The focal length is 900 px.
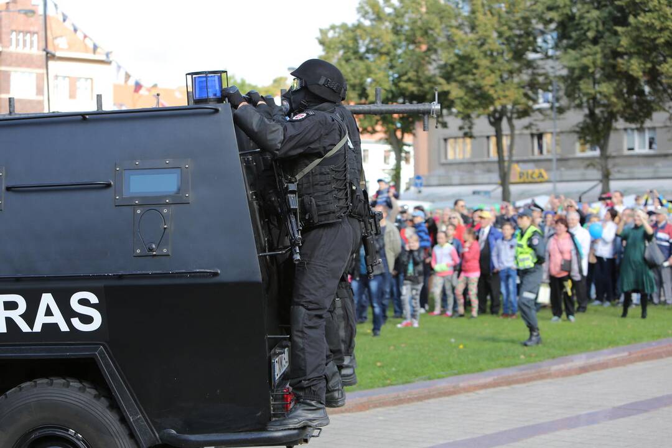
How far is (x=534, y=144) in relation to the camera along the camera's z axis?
52.8m

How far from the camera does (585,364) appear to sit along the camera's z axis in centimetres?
1070

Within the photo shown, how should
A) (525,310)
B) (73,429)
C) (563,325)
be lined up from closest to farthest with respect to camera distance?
(73,429), (525,310), (563,325)

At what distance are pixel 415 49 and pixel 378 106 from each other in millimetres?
30841

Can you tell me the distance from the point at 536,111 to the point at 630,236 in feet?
76.1

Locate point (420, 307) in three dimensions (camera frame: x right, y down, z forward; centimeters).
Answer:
(173, 169, 1828)

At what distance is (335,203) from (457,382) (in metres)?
4.69

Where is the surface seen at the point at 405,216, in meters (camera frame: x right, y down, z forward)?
(1.29, -0.15, 16.77)

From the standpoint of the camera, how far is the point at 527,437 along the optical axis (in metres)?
7.34

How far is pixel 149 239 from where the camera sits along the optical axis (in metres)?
4.74

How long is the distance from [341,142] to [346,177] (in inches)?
9.1

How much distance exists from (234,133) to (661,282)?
581 inches

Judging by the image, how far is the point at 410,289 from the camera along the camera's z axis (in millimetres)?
14961

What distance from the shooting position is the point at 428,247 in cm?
1697

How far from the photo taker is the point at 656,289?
16547mm

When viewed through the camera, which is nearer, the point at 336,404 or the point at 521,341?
the point at 336,404

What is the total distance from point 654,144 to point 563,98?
38.7 feet

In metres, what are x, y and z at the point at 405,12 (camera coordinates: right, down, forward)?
(2.79, -8.48, 36.09)

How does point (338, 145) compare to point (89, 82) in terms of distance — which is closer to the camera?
point (338, 145)

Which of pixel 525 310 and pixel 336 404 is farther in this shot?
pixel 525 310

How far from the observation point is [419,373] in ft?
32.9

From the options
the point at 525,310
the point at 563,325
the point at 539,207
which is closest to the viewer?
the point at 525,310

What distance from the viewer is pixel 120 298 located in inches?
187
